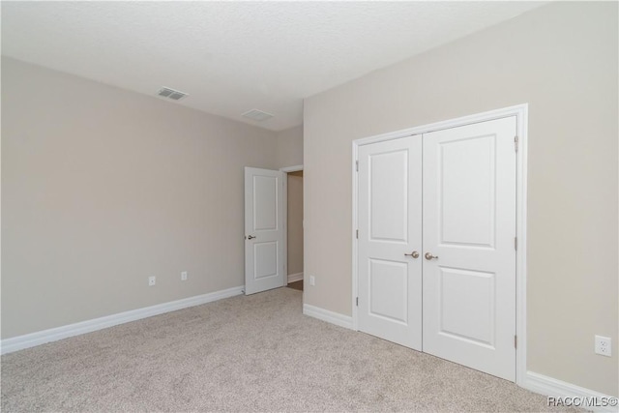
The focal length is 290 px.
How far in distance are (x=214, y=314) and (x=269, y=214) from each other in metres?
1.87

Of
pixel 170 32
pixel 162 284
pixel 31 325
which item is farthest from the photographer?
pixel 162 284

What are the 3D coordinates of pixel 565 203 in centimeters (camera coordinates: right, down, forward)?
(174, -2, 201)

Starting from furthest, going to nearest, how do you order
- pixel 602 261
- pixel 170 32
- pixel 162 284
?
pixel 162 284
pixel 170 32
pixel 602 261

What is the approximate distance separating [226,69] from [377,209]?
2124 millimetres

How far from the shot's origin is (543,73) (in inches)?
82.9

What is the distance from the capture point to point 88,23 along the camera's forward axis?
7.53 feet

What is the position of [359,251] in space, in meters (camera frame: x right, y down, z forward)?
(0.54, 0.50, 3.21)

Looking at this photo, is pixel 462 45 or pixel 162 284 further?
pixel 162 284

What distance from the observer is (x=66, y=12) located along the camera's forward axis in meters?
2.17

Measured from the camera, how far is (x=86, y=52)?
2.72 meters

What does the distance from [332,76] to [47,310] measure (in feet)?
12.5

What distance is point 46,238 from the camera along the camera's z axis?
9.84ft

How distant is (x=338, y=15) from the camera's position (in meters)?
2.21

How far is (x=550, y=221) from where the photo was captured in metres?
2.06

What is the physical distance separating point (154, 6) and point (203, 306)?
11.4ft

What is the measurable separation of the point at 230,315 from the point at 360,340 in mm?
1674

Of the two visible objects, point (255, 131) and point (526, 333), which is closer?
point (526, 333)

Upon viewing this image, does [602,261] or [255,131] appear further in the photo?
[255,131]

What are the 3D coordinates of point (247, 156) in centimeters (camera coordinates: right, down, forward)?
(-104, -84, 489)

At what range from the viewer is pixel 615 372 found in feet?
6.02

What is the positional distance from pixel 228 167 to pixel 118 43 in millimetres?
2257

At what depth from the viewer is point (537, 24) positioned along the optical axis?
2127 millimetres
